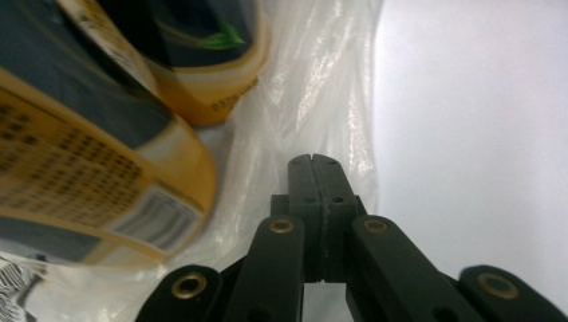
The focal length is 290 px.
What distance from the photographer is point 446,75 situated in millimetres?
124

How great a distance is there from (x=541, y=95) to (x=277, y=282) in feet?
0.433

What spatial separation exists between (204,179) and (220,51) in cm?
4.5

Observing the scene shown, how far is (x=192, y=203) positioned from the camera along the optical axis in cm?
9.8

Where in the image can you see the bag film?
(315,86)

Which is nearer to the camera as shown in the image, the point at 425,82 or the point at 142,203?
the point at 142,203

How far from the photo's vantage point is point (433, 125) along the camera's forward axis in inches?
4.60

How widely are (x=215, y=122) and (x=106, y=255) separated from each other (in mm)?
57

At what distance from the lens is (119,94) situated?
6.9 centimetres

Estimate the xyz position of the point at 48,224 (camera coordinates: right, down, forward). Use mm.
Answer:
(-51, 14, 63)

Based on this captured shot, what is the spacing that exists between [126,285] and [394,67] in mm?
133

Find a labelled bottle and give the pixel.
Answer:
(87, 167)

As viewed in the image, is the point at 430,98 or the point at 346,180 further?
the point at 430,98

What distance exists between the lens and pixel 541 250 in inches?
3.83

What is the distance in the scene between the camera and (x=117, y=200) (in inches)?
2.83

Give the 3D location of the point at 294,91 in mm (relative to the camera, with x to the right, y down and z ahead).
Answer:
(4, -30, 126)

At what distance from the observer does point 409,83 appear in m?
0.125

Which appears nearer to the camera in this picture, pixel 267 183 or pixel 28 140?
pixel 28 140

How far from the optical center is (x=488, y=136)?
113 millimetres
